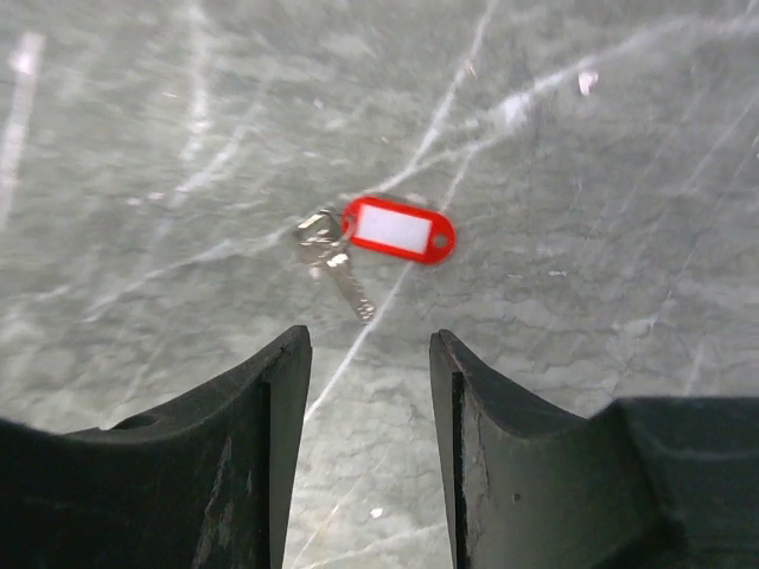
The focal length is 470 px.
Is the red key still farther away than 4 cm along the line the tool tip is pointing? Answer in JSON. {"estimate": true}
